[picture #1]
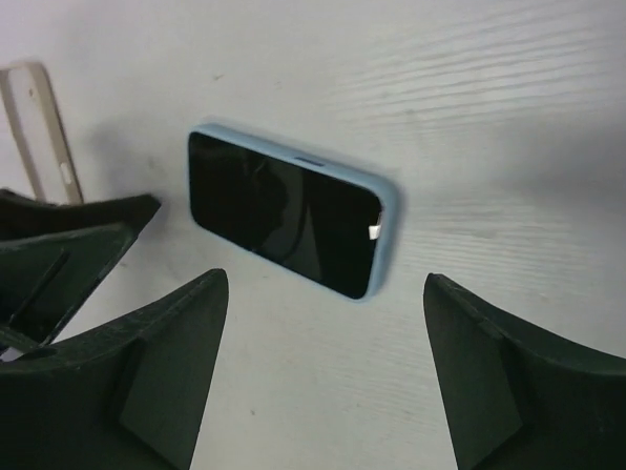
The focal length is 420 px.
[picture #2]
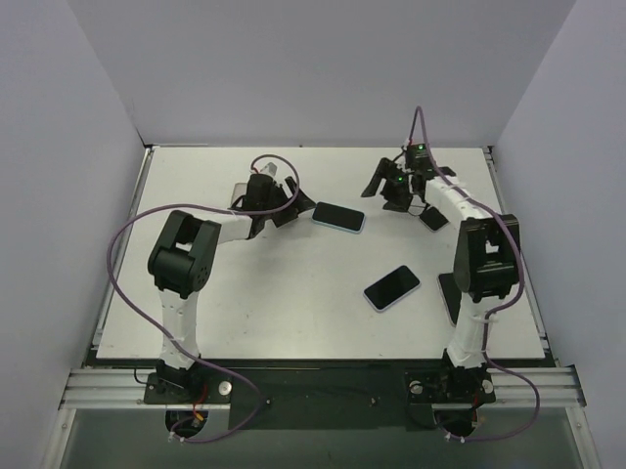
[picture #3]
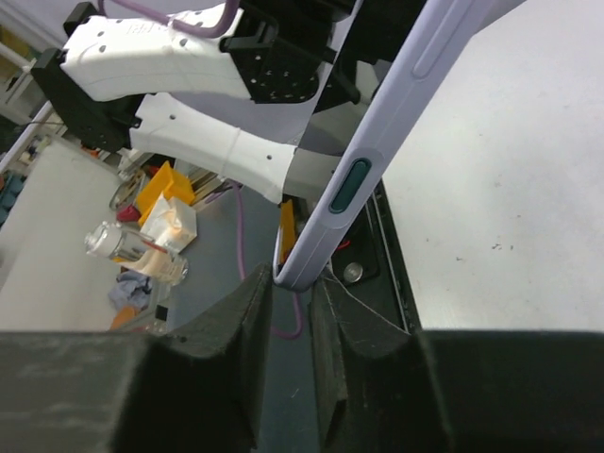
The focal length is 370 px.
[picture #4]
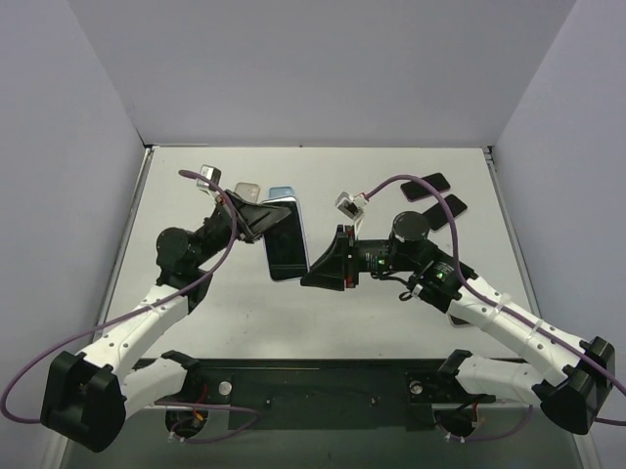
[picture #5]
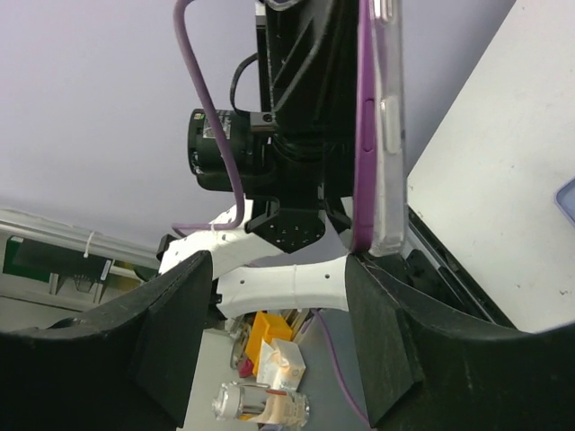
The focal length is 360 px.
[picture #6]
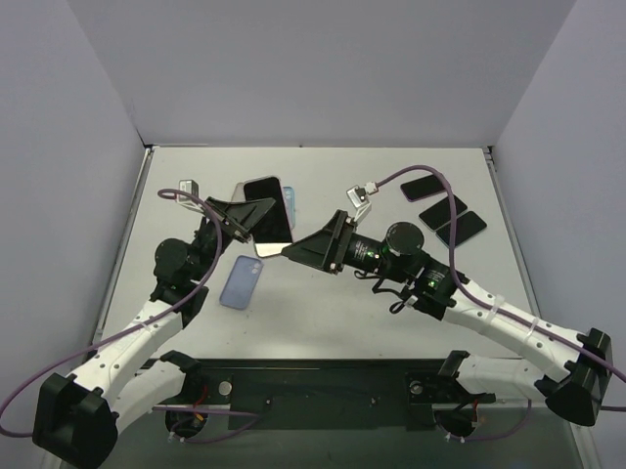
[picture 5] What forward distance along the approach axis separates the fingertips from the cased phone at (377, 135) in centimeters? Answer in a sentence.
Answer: Measured along the approach axis, the fingertips are short of the cased phone at (377, 135) by 1.5 centimetres.
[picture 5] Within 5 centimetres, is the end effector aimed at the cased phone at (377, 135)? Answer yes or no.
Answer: no
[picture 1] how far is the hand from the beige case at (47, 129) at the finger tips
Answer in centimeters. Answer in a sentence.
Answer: The distance separating the beige case at (47, 129) from the fingertips is 37.1 centimetres.
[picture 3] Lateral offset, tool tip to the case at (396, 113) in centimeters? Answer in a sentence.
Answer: The left/right displacement of the case at (396, 113) relative to the tool tip is 2.6 centimetres to the right.
